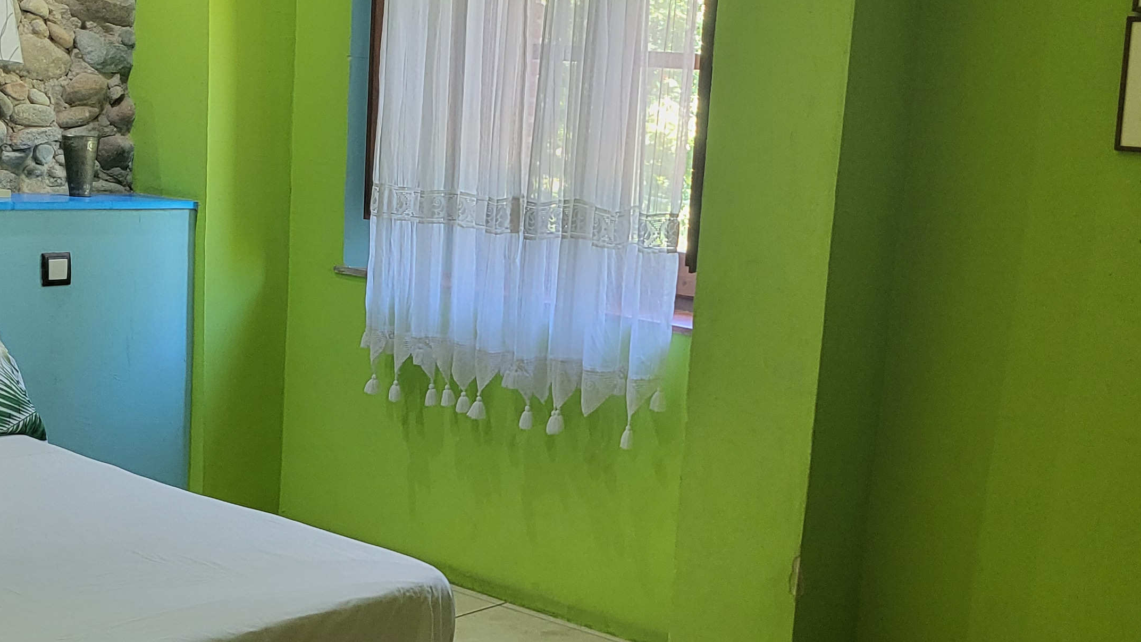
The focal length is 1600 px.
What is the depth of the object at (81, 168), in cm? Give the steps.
Opposite edges: (79, 132), (79, 197)
Real span ≈ 18.0 cm
Span in the image = 197 - 132 = 65 px
Distance from the camera = focal length * real span / span in the image = 1600 * 18.0 / 65 = 443.1 cm
